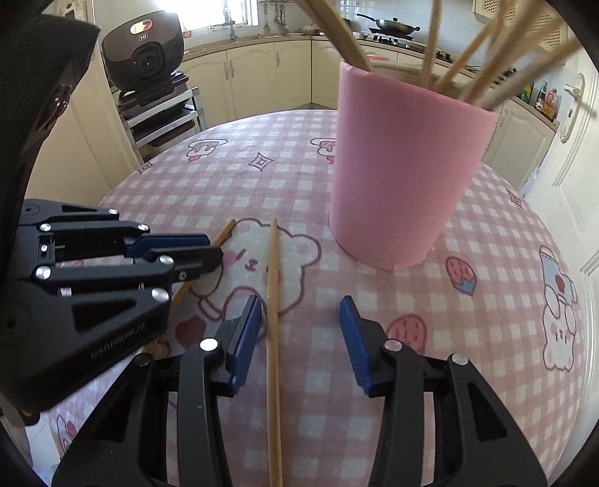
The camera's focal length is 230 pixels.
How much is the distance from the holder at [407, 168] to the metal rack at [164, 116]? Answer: about 86.8cm
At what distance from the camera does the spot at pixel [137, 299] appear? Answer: about 6.6cm
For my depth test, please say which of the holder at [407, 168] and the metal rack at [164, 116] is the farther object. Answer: the metal rack
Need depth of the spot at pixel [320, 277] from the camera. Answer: about 13.7cm
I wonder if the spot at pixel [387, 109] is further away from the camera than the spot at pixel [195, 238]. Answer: no
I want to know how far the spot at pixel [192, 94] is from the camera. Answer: about 63.2cm
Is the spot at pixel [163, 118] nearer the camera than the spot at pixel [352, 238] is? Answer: no
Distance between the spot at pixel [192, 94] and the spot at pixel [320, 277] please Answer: about 83.3cm
